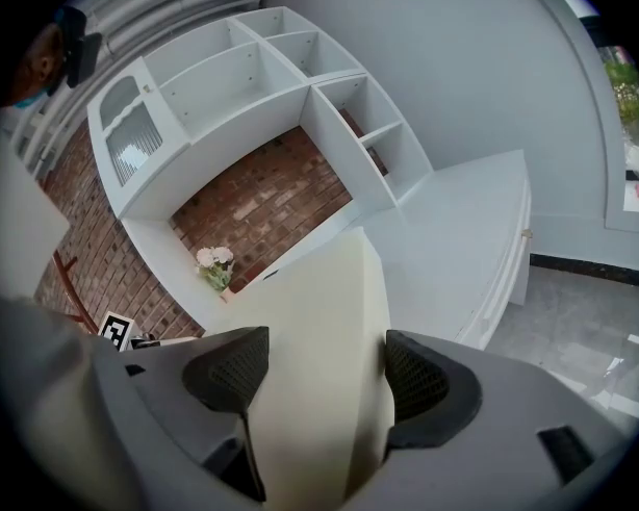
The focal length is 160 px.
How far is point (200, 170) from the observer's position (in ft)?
1.425

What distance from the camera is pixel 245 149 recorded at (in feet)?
1.711

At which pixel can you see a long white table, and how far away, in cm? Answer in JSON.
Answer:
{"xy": [461, 231], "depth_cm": 23.2}

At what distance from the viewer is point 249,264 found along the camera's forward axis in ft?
2.262

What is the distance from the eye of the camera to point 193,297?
1.352 feet

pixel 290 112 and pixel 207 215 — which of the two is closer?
pixel 290 112

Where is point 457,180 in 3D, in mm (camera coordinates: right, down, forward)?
(431, -237, 367)

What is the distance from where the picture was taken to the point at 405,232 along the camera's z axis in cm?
35.9

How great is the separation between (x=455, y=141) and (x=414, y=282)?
0.694 m

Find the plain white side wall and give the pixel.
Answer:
(461, 77)

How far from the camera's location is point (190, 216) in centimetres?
58.8

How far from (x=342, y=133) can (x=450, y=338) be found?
59.7cm

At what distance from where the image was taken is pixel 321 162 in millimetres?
720

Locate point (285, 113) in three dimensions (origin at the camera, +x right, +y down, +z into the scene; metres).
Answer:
(-0.129, -0.519, 0.458)

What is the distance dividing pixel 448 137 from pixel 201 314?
1.121 m

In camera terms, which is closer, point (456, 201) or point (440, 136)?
point (456, 201)

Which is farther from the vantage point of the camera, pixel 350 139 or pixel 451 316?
pixel 350 139

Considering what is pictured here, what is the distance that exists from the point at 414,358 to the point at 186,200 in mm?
790

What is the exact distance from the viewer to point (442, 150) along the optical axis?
1.661ft
